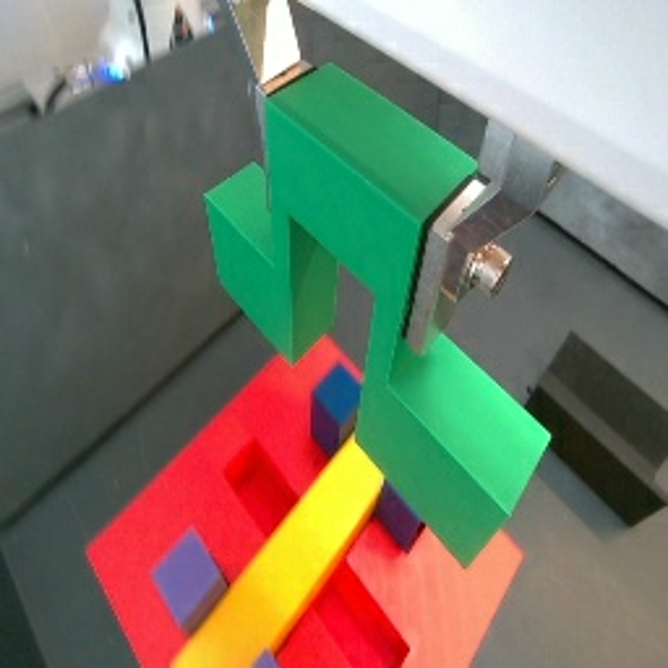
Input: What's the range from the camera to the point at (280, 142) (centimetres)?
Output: 14.1 centimetres
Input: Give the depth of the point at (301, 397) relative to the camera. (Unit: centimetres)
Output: 35.5 centimetres
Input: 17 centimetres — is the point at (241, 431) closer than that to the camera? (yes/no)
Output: No
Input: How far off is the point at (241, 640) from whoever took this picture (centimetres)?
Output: 24.8 centimetres
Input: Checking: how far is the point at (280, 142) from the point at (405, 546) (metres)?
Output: 0.235 metres
